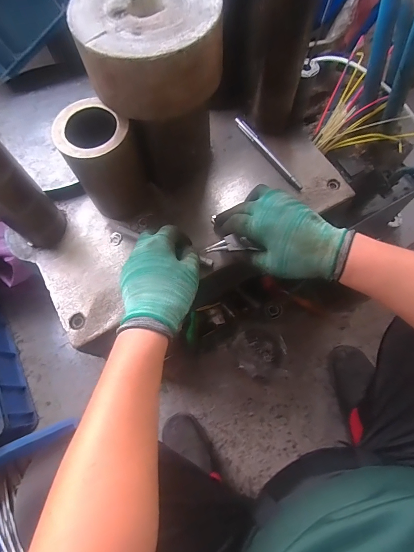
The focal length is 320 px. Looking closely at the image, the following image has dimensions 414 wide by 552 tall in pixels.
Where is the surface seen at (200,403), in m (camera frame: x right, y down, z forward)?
(-0.017, 0.319, 0.791)

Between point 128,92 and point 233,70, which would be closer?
point 128,92

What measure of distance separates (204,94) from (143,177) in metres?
0.145

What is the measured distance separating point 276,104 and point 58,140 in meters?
0.315

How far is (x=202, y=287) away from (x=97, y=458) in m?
0.580

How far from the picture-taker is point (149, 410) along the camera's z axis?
1.049ft

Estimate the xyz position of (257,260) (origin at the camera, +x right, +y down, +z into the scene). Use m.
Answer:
(0.065, -0.020, 0.403)

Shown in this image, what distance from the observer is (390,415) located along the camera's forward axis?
50.5 centimetres

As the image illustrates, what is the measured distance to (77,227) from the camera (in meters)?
0.471

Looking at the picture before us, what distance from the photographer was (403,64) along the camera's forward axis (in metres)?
0.463

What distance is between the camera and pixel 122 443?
294 mm

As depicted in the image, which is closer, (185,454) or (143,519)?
(143,519)

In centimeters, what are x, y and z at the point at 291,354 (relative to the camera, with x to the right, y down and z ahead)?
(21.9, 20.3, 82.2)

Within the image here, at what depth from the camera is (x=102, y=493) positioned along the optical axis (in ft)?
0.901

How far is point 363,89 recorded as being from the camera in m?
0.547

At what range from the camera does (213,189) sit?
484 millimetres

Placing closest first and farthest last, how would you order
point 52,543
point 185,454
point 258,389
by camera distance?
point 52,543 → point 185,454 → point 258,389

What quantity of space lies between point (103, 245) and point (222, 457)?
1.919 feet

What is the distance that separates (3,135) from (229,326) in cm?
62.4

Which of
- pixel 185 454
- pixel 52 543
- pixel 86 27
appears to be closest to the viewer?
pixel 52 543

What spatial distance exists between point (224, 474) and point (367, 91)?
2.736ft

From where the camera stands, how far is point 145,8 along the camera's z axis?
11.93 inches

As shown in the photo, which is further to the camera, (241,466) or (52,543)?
(241,466)
